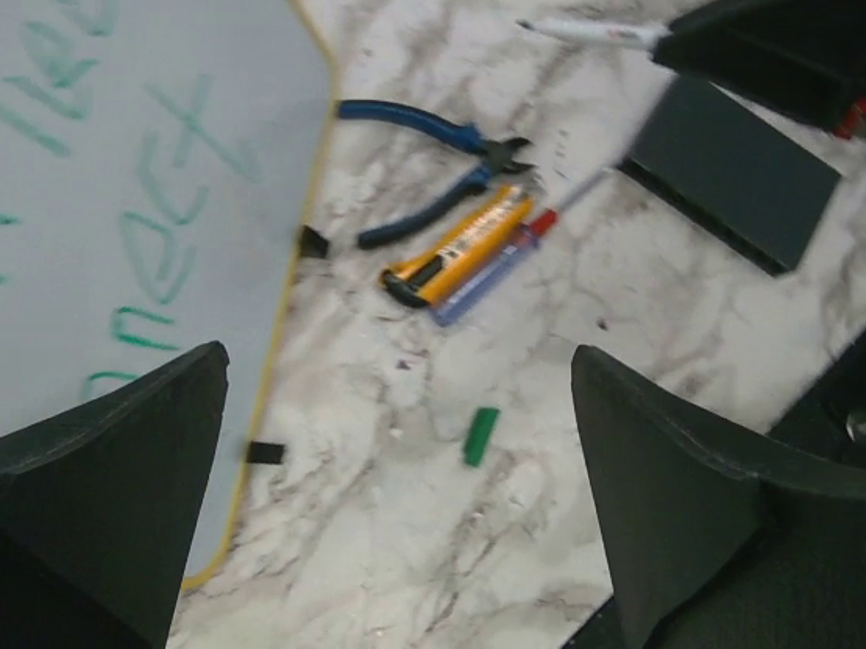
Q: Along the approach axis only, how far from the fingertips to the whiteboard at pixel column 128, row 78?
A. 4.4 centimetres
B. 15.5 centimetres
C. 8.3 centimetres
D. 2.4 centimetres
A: B
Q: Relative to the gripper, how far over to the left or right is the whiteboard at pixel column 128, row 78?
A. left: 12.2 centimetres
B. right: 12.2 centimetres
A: A
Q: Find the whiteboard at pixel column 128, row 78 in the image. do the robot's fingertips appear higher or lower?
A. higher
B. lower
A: B
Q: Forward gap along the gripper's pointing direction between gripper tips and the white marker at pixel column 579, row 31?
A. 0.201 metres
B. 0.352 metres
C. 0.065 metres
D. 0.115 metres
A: A
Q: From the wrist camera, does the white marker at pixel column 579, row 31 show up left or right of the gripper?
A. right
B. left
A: A
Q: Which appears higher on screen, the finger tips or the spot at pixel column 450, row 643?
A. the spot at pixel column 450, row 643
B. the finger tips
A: B
